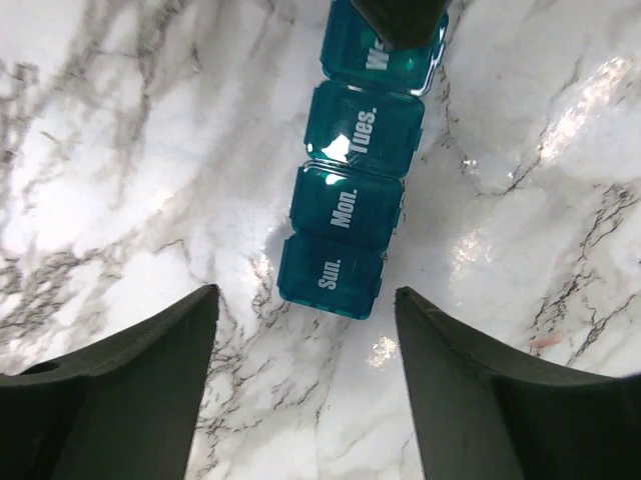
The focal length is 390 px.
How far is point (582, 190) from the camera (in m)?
0.15
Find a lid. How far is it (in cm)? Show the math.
Position in the image: (324, 275)
Edge pixels: (280, 264), (378, 289)
Apparent size = sqrt((378 - 280)**2 + (289 - 264)**2) = 101 px
True size ~ 4.0 cm
Depth = focal length * true size / apparent size = 390 * 4.0 / 101 = 15.4 cm
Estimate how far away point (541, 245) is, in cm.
16.0
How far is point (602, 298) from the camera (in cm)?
16.1
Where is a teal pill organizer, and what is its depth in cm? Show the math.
Position in the image: (364, 129)
Edge pixels: (308, 118), (418, 140)
Apparent size = sqrt((418 - 308)**2 + (140 - 118)**2) = 112 px
True size ~ 4.0 cm
Depth = focal length * true size / apparent size = 390 * 4.0 / 112 = 13.9 cm
